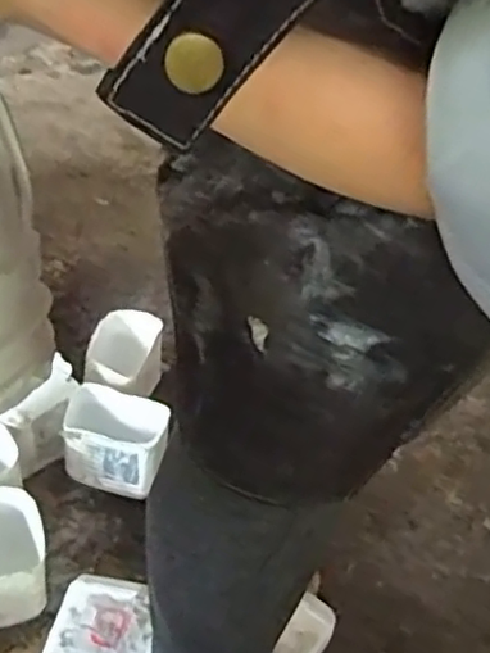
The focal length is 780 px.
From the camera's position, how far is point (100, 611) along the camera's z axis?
3.095 feet

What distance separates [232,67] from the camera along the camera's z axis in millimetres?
221

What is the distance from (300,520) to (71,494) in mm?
659

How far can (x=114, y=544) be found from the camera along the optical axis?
3.715 feet

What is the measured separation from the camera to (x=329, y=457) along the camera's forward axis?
544 millimetres

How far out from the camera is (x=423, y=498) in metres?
1.273

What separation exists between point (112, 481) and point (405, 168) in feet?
3.034

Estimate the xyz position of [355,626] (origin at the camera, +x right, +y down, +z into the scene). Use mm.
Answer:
(163, 437, 1108)

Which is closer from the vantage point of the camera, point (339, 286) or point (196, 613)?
point (339, 286)

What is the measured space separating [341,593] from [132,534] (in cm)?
32.7

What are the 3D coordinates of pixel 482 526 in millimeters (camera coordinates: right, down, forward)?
(375, 318, 1239)

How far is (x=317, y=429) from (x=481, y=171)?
296 millimetres

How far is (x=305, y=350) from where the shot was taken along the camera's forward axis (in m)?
0.490

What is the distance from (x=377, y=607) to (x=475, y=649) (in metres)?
0.143

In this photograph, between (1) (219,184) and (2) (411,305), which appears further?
(1) (219,184)

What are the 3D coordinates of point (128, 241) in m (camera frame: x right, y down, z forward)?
(-0.238, -0.168, 1.615)

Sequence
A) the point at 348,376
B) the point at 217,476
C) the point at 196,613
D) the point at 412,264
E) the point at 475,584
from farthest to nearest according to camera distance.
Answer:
the point at 475,584 → the point at 196,613 → the point at 217,476 → the point at 348,376 → the point at 412,264

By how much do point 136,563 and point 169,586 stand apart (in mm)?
494

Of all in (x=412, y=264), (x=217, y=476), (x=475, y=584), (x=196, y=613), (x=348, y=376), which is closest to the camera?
(x=412, y=264)

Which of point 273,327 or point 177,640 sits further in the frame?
point 177,640

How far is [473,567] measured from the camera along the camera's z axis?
3.912 feet

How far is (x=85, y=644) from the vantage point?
91.0cm

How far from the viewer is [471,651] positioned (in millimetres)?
1083
